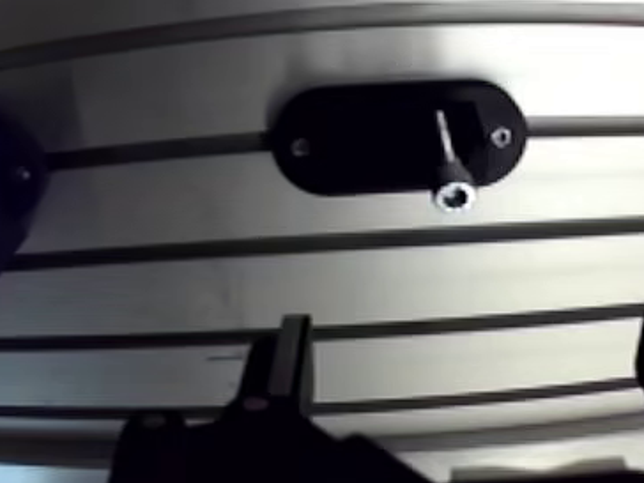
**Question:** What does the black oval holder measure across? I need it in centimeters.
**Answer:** 4.4

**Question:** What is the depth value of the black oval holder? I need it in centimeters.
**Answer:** 26.7

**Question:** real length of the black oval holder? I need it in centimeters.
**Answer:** 10.5

